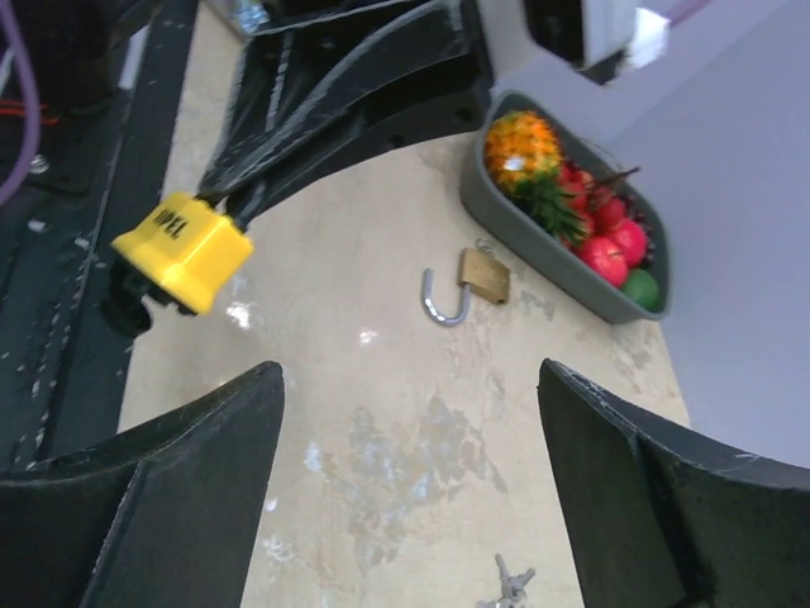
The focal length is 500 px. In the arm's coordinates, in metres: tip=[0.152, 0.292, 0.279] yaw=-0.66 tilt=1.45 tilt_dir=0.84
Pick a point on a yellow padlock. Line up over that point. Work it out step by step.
Yellow padlock: pixel (186, 247)
Where the gripper would land: (215, 509)
Offset right in the image ≈ -0.068 m
Offset up in the image ≈ 0.050 m
Image right, in the arm's axes = (cos(yaw), sin(yaw)) = (cos(-0.66), sin(-0.66)) = (0.790, -0.613)
Image up, in the arm's axes = (-sin(yaw), cos(yaw)) = (0.613, 0.790)
Move = offset right × image right + offset up × image up = -0.068 × (0.790, -0.613) + 0.050 × (0.613, 0.790) = (-0.023, 0.081) m
Goal = tip + move = (0.152, 0.292) + (-0.023, 0.081) = (0.129, 0.373) m
Distance to move = √((-0.023)² + 0.081²) = 0.084 m
Lined up already (within 0.02 m)? 0.084 ≥ 0.02, so no
